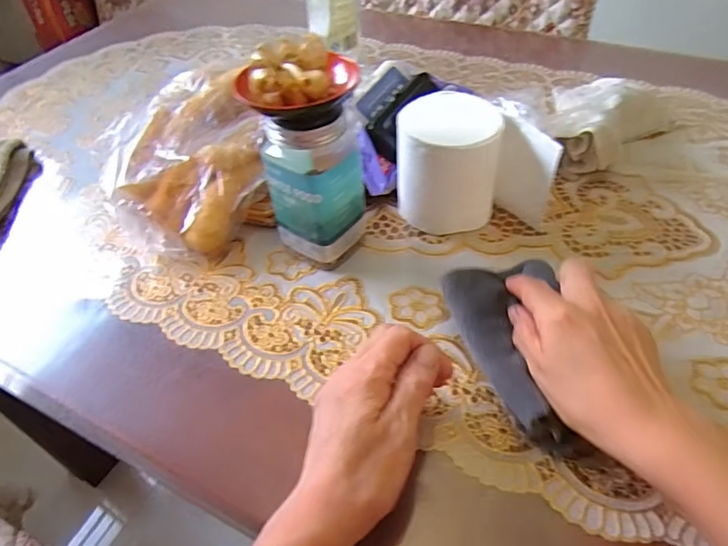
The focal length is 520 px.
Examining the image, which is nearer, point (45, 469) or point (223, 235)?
point (223, 235)

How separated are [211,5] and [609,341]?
1.07 meters

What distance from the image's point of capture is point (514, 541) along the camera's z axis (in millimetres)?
325

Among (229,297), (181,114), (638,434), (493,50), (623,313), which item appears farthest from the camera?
(493,50)

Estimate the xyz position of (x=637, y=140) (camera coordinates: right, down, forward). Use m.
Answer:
(0.313, -0.152, 0.593)

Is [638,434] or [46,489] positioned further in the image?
[46,489]

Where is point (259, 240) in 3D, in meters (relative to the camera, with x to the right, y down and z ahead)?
(-0.104, -0.032, 0.515)

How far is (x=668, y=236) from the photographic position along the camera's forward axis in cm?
48.8

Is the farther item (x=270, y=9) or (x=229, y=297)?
(x=270, y=9)

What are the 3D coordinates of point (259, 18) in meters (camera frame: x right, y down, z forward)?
(-0.223, -0.541, 1.104)

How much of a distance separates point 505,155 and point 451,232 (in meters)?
0.09

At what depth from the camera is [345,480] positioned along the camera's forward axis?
28.1cm

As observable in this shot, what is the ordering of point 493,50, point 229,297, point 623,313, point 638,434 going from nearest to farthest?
point 638,434 → point 623,313 → point 229,297 → point 493,50

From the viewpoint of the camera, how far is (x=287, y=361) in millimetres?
417

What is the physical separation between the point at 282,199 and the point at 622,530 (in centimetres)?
34.3

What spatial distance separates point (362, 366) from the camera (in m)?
0.31

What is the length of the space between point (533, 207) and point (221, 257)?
30.2cm

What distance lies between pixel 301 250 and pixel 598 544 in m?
0.32

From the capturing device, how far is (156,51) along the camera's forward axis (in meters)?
0.86

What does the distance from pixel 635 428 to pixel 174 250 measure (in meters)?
0.41

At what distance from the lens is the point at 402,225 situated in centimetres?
52.1

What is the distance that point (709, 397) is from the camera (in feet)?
1.23

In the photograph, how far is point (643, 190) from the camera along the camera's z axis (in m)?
0.54
